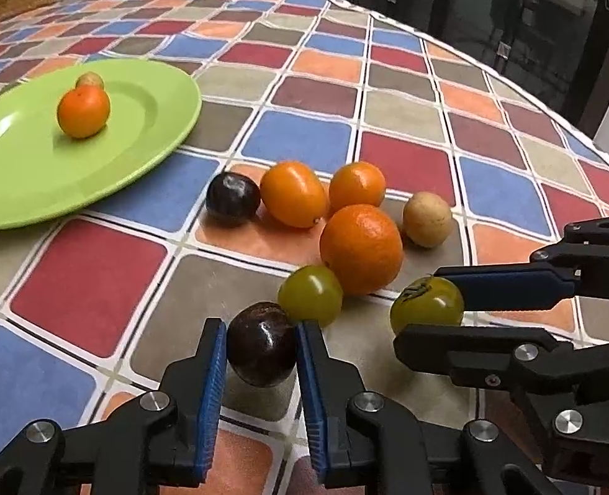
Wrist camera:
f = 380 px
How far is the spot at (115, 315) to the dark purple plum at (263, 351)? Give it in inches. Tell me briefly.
Around 3.2 inches.
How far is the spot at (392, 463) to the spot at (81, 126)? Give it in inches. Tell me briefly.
Around 10.3 inches.
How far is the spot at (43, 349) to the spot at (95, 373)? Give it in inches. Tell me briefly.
Around 1.2 inches.
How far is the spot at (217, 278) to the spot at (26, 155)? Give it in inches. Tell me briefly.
Around 7.3 inches.
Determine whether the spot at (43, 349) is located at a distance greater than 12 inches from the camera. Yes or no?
no
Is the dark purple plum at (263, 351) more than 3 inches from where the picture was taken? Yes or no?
yes
